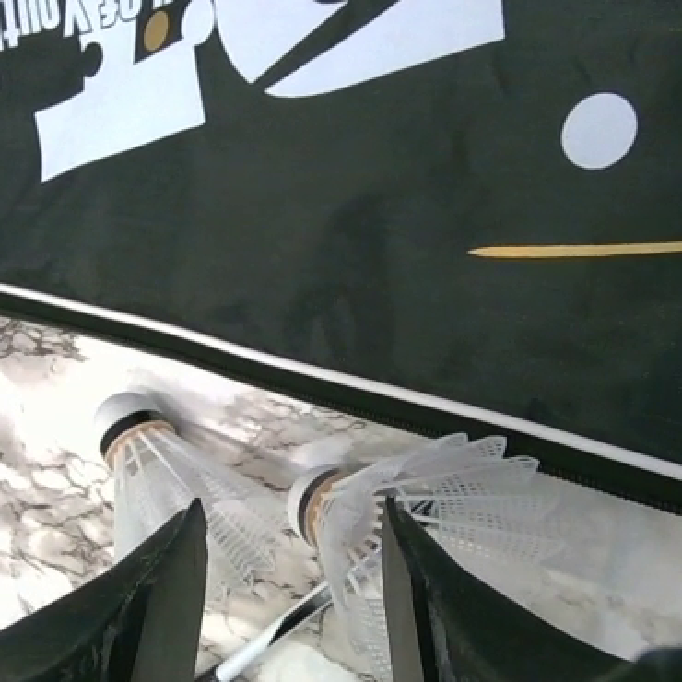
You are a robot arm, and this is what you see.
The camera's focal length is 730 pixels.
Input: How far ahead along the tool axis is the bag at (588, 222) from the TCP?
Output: 5.9 centimetres
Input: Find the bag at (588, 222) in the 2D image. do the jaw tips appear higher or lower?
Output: lower
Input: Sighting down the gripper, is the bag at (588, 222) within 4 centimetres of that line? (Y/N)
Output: N
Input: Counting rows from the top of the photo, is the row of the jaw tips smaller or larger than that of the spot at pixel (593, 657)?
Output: smaller
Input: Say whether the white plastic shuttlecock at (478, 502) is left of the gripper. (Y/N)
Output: N
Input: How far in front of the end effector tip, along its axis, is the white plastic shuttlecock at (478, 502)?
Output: 1.9 centimetres
